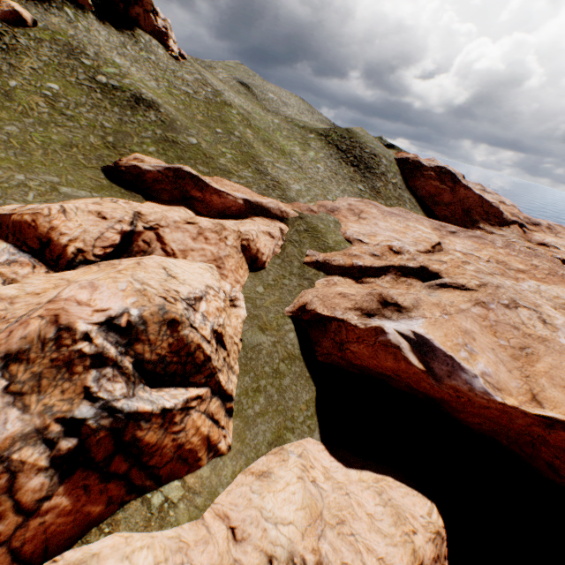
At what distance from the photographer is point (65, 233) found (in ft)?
56.6

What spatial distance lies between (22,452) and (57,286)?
28.0 feet

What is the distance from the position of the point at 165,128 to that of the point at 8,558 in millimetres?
37299

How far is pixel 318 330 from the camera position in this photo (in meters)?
22.1

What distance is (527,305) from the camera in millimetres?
25969

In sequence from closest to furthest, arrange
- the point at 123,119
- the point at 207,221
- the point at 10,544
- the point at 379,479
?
the point at 10,544 < the point at 379,479 < the point at 207,221 < the point at 123,119

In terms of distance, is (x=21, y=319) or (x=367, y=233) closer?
(x=21, y=319)

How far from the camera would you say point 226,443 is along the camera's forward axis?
15078 millimetres

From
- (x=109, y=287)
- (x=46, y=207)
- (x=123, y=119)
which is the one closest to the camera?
(x=109, y=287)

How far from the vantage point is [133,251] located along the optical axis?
66.0 ft

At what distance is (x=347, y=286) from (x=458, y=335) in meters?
9.62

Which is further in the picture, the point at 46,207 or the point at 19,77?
the point at 19,77

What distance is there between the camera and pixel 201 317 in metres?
15.1

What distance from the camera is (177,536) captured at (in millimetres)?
11273

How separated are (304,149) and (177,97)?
67.5 feet

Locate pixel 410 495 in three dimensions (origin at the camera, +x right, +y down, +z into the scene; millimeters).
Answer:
(7049, 11780, 15609)

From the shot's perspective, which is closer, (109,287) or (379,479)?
(109,287)

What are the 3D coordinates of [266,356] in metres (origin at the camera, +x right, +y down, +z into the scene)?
(-1.15, 5.19, 19.91)

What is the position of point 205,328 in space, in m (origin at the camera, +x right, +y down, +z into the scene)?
(-4.10, 2.46, 15.00)

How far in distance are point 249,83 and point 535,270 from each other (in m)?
72.1

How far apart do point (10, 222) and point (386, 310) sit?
2507 centimetres

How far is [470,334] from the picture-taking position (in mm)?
19969

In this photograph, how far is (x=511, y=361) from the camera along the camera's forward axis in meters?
20.2
